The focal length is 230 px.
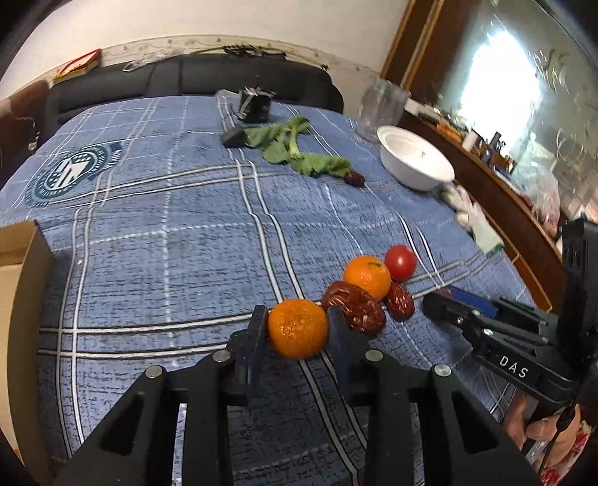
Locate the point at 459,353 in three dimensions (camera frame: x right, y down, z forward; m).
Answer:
(0.136, 0.086, 0.145)

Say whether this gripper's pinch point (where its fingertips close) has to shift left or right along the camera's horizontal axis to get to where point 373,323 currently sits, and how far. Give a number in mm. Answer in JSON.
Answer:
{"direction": "right", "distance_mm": 45}

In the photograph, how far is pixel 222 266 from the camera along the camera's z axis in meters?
0.148

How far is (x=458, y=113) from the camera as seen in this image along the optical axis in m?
0.753

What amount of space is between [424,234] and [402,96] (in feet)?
1.032

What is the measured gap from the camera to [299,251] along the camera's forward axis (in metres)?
0.174

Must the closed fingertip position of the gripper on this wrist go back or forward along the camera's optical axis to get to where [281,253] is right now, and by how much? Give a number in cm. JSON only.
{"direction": "forward", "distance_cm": 3.8}

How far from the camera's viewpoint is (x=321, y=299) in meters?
0.140

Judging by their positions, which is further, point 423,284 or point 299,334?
point 423,284

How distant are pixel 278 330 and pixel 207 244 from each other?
0.084 metres

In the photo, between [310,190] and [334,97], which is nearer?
[310,190]

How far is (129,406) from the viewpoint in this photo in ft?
0.148

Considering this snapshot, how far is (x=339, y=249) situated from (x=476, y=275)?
7.83 inches

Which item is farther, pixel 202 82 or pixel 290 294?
pixel 202 82

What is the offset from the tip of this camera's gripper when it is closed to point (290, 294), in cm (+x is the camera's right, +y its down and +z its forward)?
(-0.4, -0.7, 1.9)

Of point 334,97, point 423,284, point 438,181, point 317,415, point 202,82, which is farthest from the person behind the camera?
point 334,97

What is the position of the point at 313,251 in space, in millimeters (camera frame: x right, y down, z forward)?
(12, 0, 179)

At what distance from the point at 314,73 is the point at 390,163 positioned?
1051mm

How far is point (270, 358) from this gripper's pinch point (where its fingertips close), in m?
0.032

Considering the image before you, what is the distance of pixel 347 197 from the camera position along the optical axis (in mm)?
237

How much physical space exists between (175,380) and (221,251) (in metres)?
0.101

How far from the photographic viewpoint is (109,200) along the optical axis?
0.508 ft

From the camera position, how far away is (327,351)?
130mm

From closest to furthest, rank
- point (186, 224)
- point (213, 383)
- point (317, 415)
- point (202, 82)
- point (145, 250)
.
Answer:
1. point (213, 383)
2. point (317, 415)
3. point (145, 250)
4. point (186, 224)
5. point (202, 82)

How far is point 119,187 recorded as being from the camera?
169mm

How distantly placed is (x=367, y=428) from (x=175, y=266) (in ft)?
0.514

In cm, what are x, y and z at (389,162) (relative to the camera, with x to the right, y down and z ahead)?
(14.2, -13.8, 31.7)
